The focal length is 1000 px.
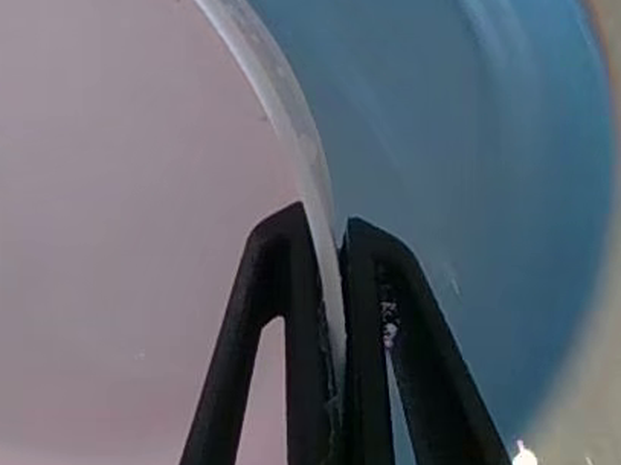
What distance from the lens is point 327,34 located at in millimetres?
245

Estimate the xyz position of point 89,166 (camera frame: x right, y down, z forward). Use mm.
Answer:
(-41, -12, 183)

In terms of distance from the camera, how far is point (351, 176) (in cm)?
25.7

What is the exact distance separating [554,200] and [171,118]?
120mm

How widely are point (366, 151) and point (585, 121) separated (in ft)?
0.18

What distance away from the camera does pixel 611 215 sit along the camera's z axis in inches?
10.09

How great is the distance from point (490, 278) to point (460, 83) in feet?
0.17

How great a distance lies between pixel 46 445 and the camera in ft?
0.63

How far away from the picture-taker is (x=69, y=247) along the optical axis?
7.38 inches

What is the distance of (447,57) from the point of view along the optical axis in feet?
0.82

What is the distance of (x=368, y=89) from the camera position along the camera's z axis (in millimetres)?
250

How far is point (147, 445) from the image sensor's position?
7.39 inches

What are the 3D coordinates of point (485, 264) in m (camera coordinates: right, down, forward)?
(0.046, 0.009, 0.265)

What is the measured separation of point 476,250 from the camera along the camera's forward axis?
0.26m

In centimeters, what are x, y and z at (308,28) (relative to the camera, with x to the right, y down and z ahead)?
(-0.1, -4.9, 24.4)
